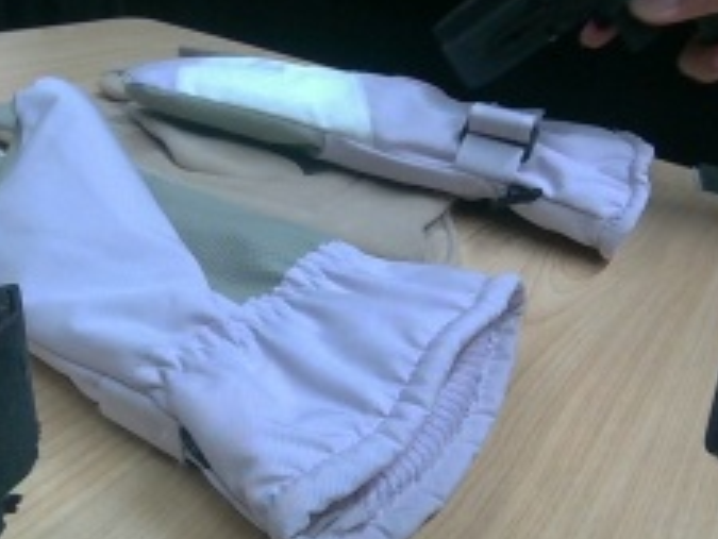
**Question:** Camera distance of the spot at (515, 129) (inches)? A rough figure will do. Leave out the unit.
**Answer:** 12

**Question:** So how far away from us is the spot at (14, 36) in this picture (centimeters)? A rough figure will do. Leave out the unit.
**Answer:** 53

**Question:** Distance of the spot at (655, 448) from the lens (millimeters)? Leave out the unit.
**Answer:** 206

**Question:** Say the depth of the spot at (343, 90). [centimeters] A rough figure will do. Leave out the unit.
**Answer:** 32

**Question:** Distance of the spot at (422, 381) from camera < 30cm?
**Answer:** yep

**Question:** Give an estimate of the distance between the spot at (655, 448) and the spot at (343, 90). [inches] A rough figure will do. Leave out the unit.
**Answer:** 8

